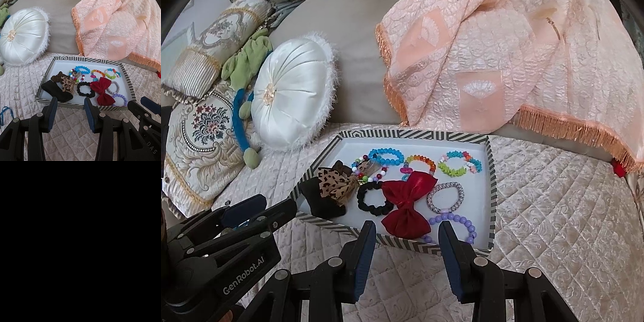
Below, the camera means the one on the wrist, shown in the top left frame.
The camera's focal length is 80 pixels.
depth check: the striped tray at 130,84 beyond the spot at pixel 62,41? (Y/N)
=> N
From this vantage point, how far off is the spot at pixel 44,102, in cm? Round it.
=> 23 centimeters
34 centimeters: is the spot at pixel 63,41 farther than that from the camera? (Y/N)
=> Y
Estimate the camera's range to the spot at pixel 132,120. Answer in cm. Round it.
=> 21 centimeters
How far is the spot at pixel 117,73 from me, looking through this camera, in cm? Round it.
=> 34 centimeters
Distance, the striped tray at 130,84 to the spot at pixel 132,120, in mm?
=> 134 millimeters
